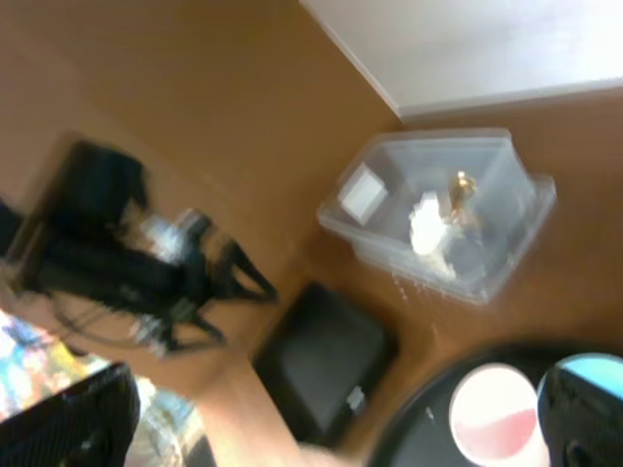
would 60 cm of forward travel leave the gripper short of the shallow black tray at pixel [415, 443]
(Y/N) N
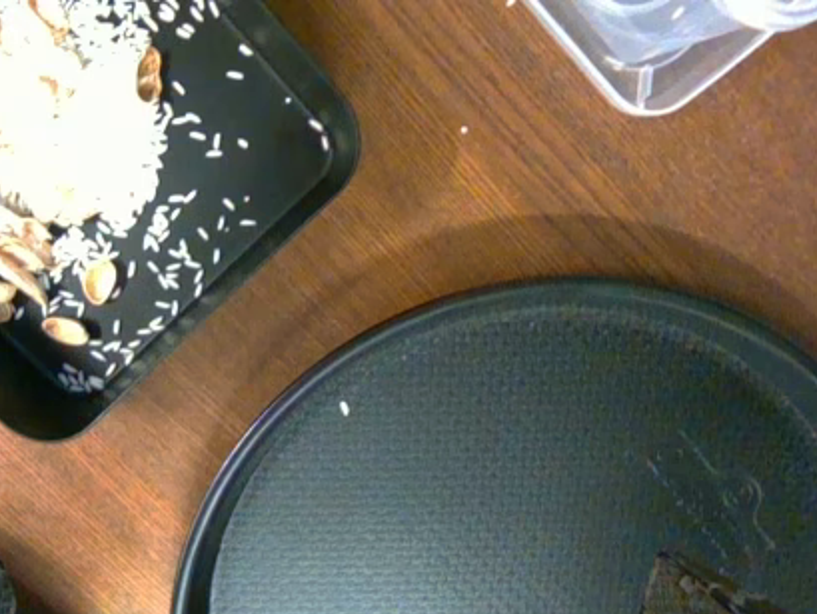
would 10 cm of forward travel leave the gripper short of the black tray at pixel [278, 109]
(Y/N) Y
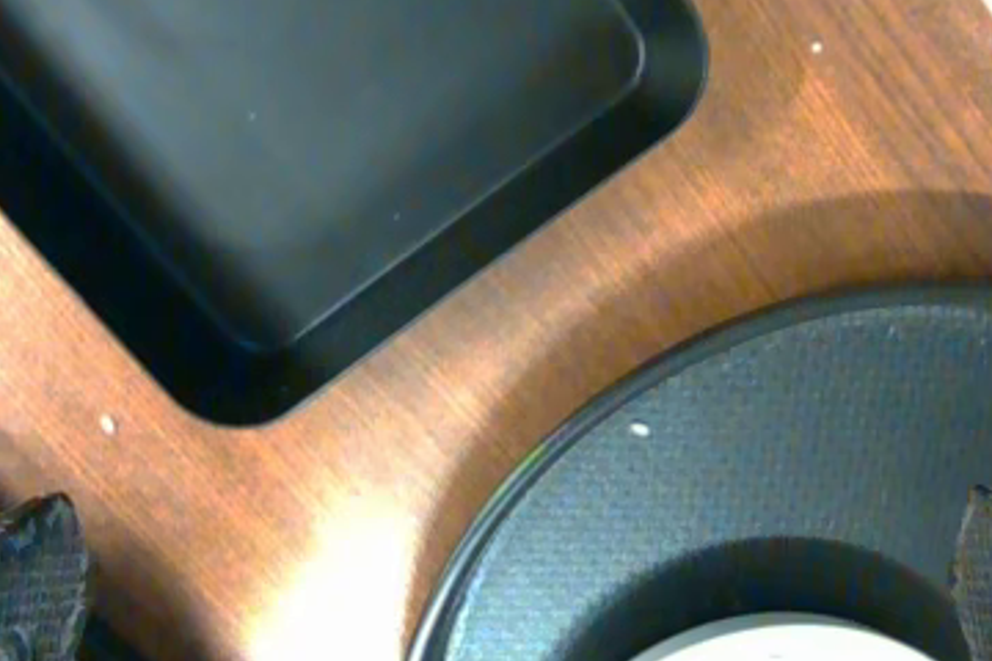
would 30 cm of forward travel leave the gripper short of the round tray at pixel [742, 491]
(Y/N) N
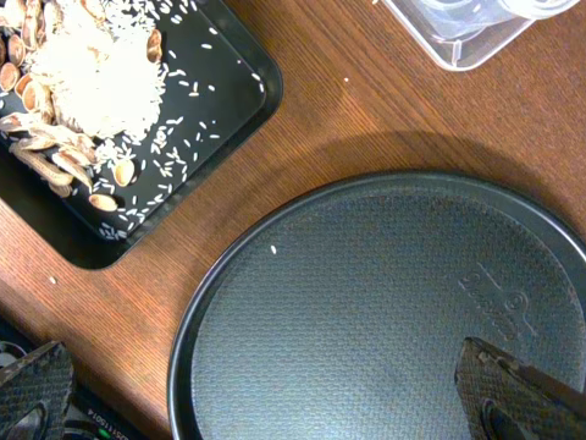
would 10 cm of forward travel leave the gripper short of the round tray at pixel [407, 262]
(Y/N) Y
